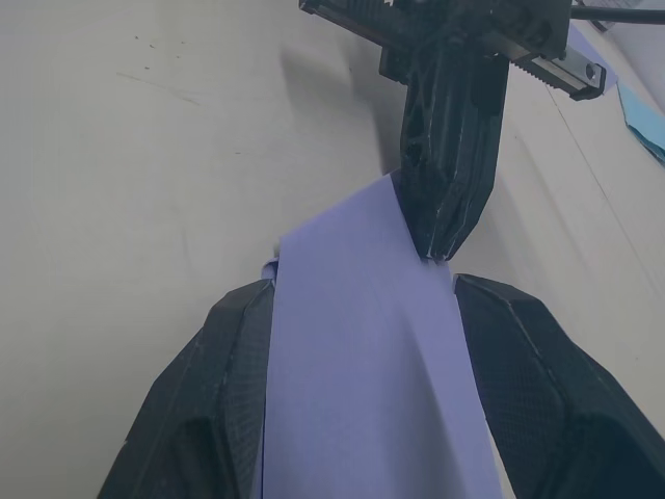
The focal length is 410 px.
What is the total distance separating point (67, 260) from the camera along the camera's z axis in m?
0.088

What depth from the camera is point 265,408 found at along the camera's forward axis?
0.292 feet

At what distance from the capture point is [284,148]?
0.453 ft

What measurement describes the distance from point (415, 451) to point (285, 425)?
0.037m

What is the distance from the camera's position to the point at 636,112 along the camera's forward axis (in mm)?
424

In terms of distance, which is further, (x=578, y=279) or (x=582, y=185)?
(x=582, y=185)

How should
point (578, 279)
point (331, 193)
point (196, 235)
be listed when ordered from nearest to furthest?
point (196, 235) < point (331, 193) < point (578, 279)

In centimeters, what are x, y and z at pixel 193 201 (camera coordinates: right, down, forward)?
(-3.8, -1.2, 11.1)

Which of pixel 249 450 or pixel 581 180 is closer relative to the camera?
pixel 249 450

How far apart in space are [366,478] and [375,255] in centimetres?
6.4

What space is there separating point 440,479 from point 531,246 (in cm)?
12.9

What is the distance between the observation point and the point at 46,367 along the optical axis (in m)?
0.078

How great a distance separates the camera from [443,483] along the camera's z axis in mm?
106

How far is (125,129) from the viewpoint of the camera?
11.0 centimetres

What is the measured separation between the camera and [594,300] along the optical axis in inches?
8.15

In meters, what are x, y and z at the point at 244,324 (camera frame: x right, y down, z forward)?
(-0.016, 0.014, 0.075)

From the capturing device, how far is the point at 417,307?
0.130m

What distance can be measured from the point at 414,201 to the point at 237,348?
0.092 metres

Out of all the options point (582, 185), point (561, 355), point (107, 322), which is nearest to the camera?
point (561, 355)

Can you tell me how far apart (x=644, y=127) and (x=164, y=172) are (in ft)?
1.596

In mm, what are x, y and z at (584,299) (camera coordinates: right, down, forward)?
(126, 27, 202)

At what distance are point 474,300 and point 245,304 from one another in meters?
0.049

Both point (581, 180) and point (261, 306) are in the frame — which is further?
point (581, 180)
